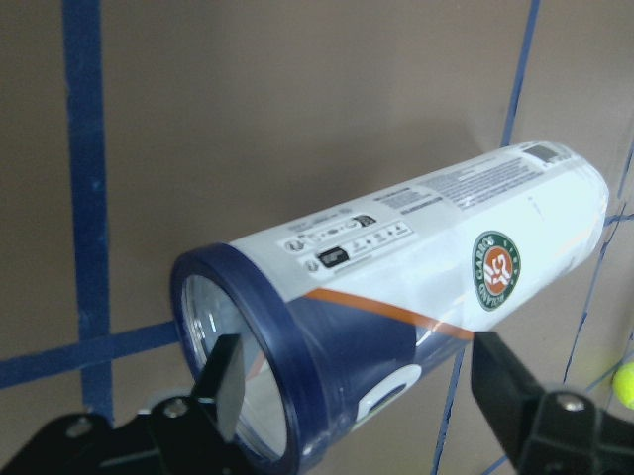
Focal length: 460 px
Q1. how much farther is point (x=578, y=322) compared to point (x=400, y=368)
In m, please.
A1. 0.346

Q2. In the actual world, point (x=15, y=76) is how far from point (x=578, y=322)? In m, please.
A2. 0.526

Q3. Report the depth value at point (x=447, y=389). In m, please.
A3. 0.338

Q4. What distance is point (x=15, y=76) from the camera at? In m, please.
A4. 0.122

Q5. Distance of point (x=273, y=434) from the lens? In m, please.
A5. 0.157

